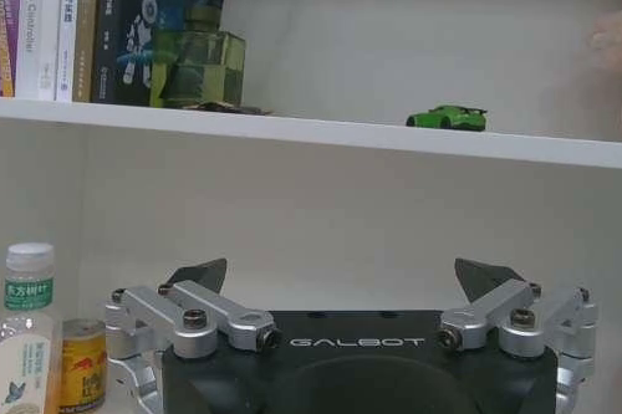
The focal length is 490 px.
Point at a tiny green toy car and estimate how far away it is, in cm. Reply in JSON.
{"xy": [448, 117], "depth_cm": 41.6}
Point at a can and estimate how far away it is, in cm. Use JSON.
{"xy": [82, 363], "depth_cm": 52.5}
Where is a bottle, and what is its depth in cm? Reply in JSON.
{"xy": [23, 349], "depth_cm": 44.7}
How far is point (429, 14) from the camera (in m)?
0.59
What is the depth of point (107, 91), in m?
0.47
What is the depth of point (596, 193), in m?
0.56
